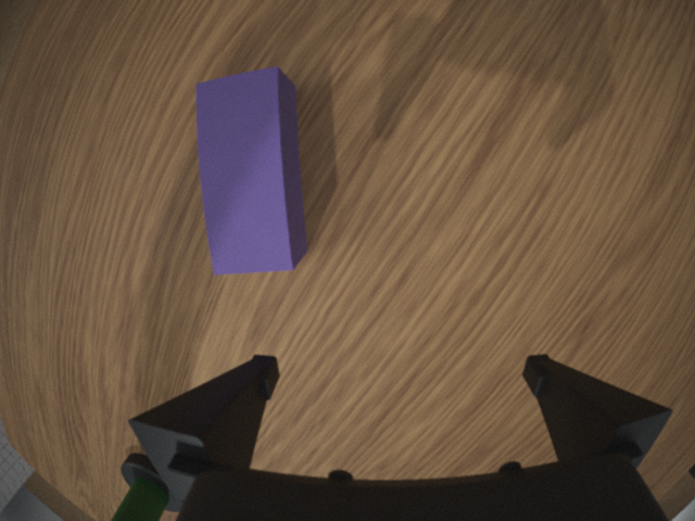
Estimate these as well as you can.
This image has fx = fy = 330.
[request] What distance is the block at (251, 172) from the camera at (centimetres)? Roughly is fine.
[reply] 15 cm
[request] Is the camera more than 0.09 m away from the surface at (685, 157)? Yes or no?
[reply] yes
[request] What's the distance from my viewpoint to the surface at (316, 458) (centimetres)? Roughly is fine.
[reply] 25 cm
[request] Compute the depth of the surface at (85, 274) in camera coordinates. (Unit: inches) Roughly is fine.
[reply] 9 in
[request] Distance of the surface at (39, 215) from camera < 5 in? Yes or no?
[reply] no
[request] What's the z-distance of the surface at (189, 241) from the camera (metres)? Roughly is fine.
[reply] 0.21 m
